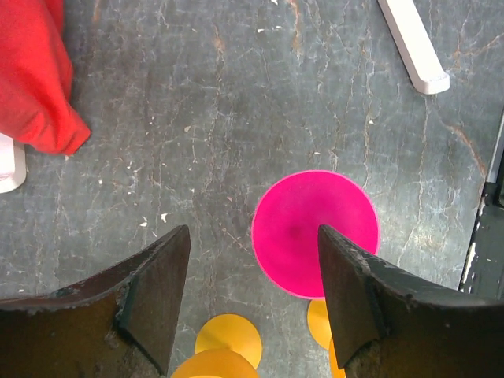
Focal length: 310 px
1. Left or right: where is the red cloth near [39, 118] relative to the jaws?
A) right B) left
B)
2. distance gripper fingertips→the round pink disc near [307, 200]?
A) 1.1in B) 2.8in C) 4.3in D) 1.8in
B)
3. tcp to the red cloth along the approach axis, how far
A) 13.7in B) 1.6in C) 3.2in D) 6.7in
D)
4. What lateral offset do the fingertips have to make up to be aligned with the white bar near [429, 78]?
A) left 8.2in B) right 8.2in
B)
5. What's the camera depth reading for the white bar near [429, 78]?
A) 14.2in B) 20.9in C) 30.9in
A)
